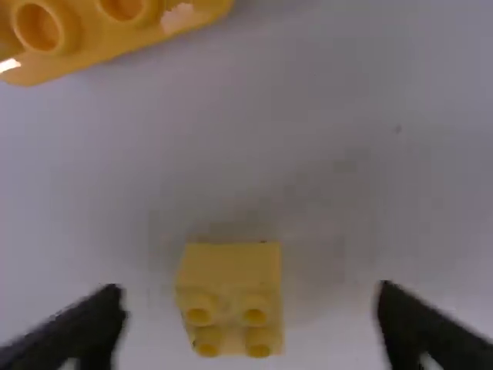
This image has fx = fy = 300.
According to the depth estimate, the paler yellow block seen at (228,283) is 0.08 meters from the camera.
